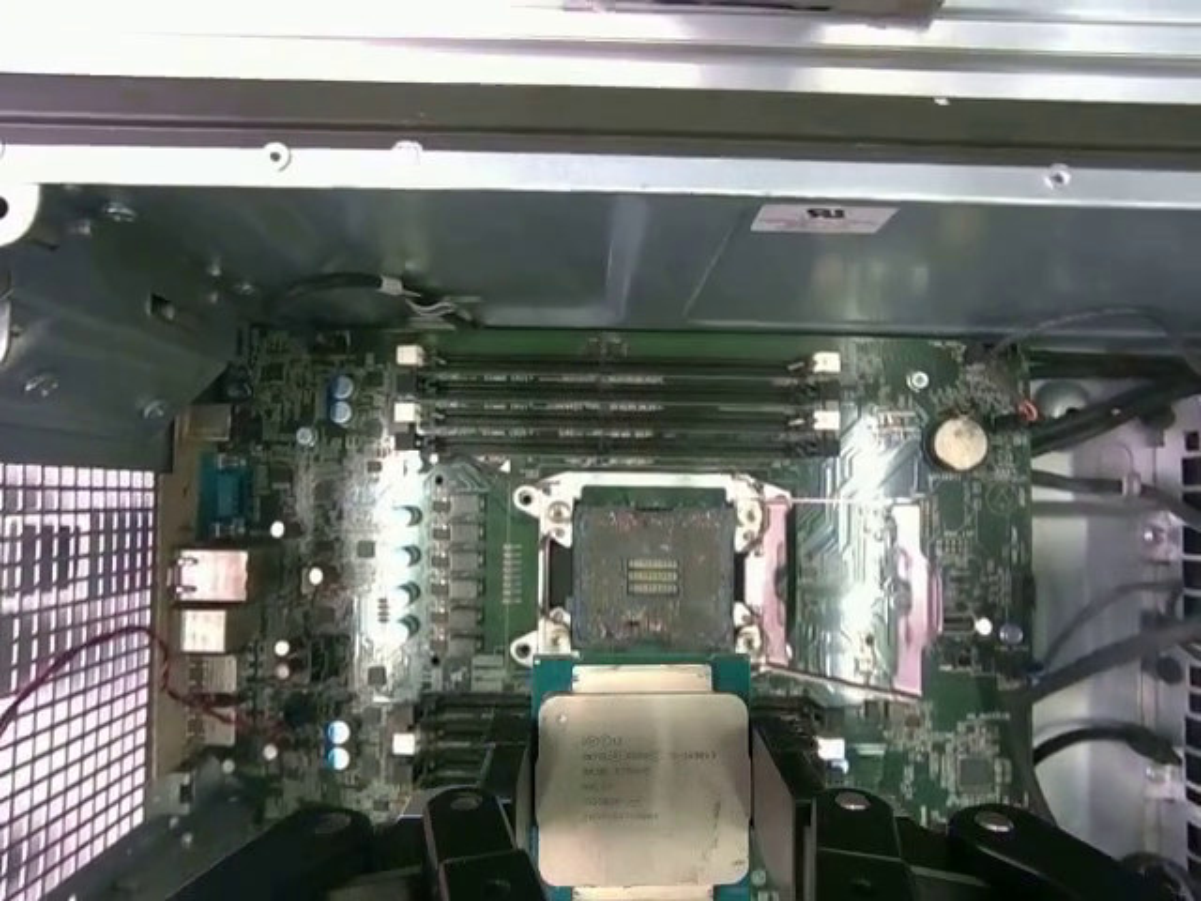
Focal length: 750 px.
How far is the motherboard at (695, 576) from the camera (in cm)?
26.6
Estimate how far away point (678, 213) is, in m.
0.166
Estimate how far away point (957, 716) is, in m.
0.277
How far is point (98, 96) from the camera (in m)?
0.128
